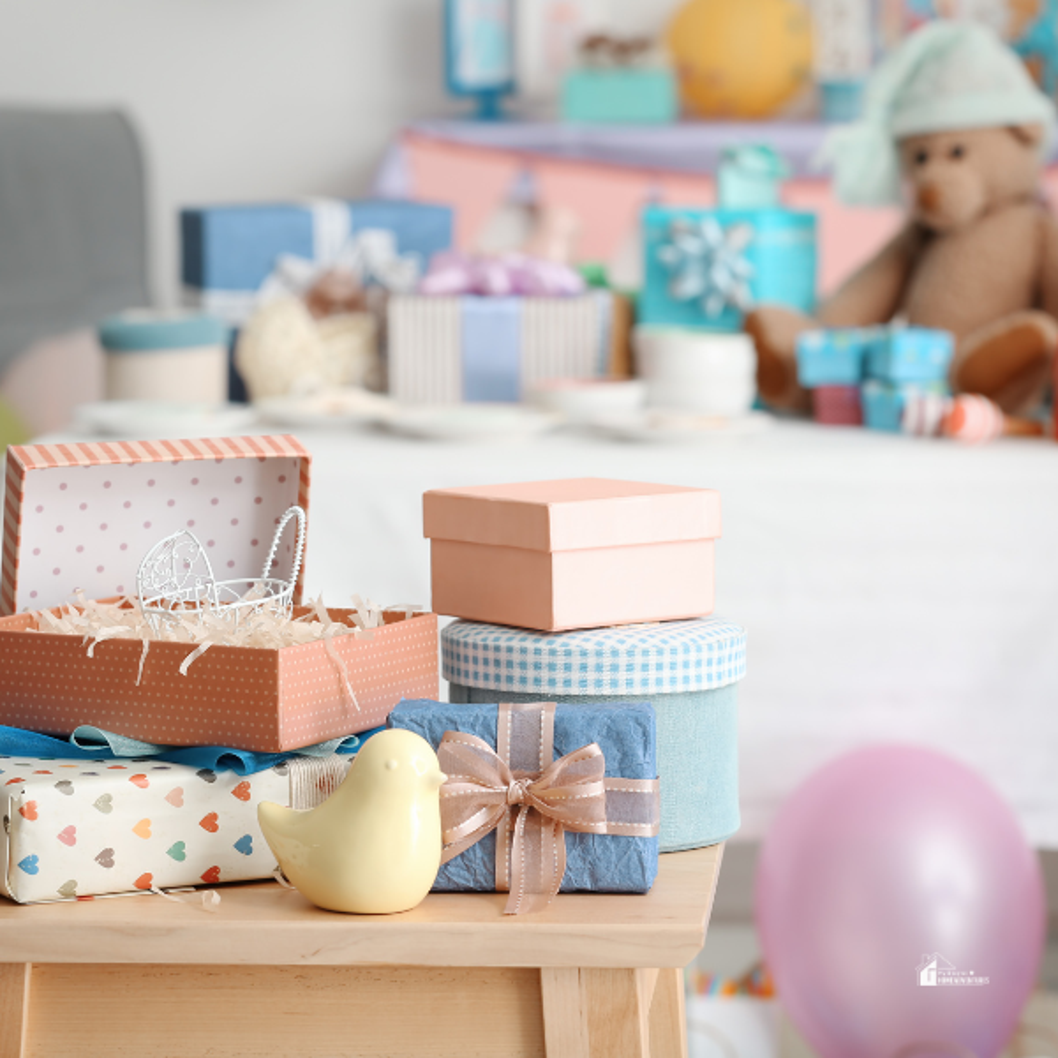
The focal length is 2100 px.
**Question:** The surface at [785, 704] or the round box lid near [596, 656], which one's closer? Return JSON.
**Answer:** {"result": "round box lid near [596, 656]"}

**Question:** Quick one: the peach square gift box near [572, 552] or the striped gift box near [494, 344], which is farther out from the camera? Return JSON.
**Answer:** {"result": "striped gift box"}

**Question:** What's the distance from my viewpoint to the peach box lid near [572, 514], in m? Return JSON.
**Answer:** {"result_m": 1.12}

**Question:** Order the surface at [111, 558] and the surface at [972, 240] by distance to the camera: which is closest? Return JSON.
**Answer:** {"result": "surface at [111, 558]"}

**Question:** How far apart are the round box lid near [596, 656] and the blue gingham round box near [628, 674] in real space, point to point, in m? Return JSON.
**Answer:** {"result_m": 0.02}

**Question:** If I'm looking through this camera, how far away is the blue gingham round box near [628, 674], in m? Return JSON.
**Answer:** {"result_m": 1.11}

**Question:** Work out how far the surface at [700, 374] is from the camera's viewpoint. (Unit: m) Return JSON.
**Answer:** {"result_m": 2.12}

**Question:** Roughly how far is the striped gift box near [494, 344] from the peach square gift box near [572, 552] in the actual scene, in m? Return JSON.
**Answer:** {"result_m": 1.16}

